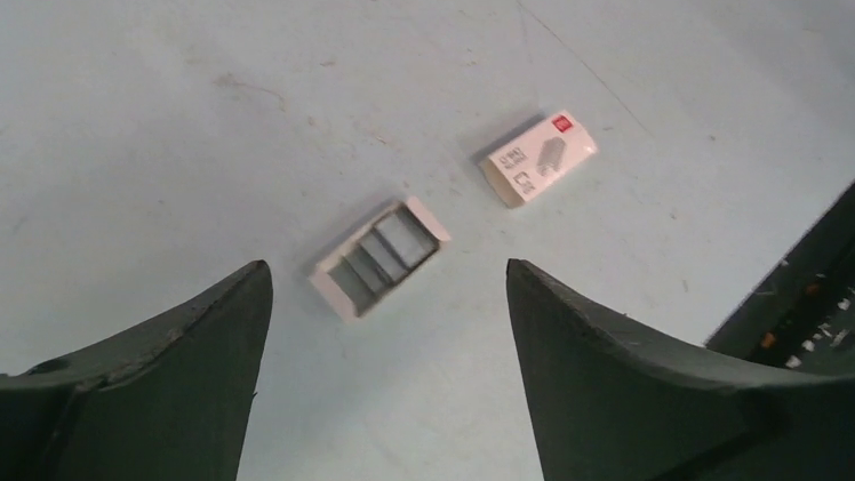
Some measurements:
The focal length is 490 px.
the small box at (553,147) left or right of hand = right
